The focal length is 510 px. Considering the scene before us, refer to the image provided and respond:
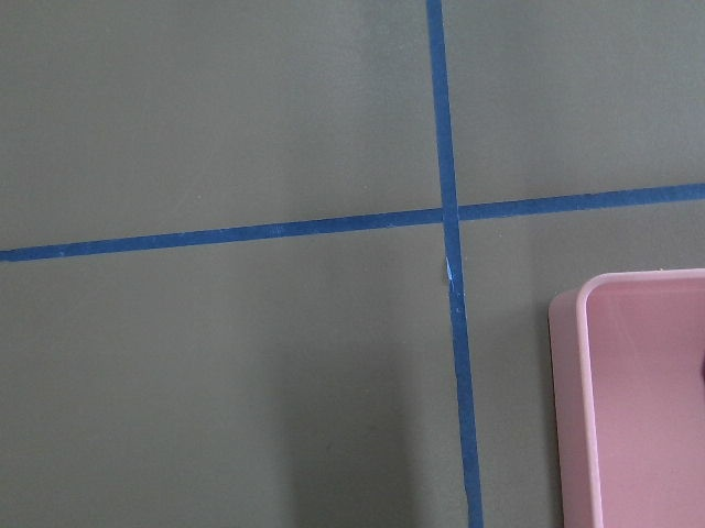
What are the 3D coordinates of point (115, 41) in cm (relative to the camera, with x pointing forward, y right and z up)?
(38.8, -18.2, 16.9)

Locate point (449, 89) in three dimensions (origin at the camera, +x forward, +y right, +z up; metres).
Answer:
(0.348, 0.066, 0.118)

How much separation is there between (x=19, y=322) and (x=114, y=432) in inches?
4.47

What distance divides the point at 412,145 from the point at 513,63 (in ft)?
0.284

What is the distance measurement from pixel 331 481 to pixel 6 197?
0.328m

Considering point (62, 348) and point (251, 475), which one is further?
point (62, 348)

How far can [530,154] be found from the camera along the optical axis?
33.8cm

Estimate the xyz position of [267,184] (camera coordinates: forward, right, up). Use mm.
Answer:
(364, -62, 56)

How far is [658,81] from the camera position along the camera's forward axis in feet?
1.075

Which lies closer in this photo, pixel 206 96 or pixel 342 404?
pixel 342 404

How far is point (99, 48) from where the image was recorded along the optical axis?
390 mm

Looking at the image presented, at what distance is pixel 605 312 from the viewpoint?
12.74 inches

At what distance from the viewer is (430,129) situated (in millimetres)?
349

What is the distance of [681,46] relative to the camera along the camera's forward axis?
32.6 centimetres

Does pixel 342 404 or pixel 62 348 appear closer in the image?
pixel 342 404

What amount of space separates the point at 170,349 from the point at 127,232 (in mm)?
93

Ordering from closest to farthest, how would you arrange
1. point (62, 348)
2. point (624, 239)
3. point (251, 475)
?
point (624, 239) < point (251, 475) < point (62, 348)

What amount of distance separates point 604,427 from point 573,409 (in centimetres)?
8.1

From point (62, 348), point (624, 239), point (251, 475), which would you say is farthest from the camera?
point (62, 348)

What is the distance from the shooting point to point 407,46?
35.4cm

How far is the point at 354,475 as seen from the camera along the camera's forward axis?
0.345 metres

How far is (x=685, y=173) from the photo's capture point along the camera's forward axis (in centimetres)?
32.3

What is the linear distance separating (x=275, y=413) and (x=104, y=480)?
14.0 centimetres
